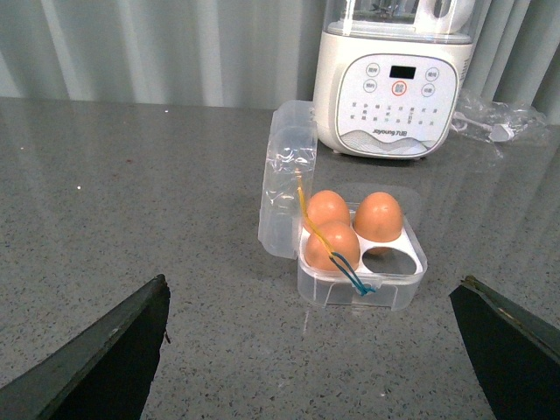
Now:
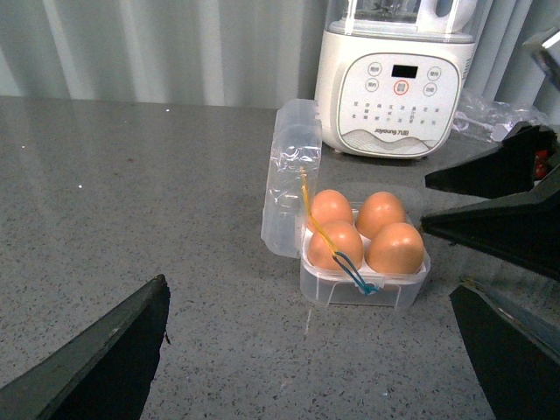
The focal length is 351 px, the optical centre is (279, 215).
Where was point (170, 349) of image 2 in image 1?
[167, 350]
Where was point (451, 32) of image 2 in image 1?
[449, 33]
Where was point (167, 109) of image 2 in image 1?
[166, 110]
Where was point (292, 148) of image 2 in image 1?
[288, 149]
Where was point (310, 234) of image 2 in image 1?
[307, 234]
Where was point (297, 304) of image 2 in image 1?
[294, 305]
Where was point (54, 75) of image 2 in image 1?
[53, 76]
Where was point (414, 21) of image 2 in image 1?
[412, 22]
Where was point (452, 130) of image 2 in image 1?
[451, 131]
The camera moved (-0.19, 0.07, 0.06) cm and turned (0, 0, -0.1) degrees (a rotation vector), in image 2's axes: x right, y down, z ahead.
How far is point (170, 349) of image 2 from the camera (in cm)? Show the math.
Same point in image 1: (167, 350)
Lens distortion: small
With the camera's turn undone = (167, 350) rotated by (0, 0, 0.1) degrees = (167, 350)
Disparity in x = 167 − 170 = -3 px, too small to triangulate
Depth ≈ 23.5 cm
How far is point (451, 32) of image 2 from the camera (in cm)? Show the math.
Same point in image 1: (449, 33)
Lens distortion: small
With the camera's turn undone = (449, 33) rotated by (0, 0, 0.1) degrees = (449, 33)
Disparity in x = 449 − 451 = -2 px, too small to triangulate
Depth ≈ 45.0 cm
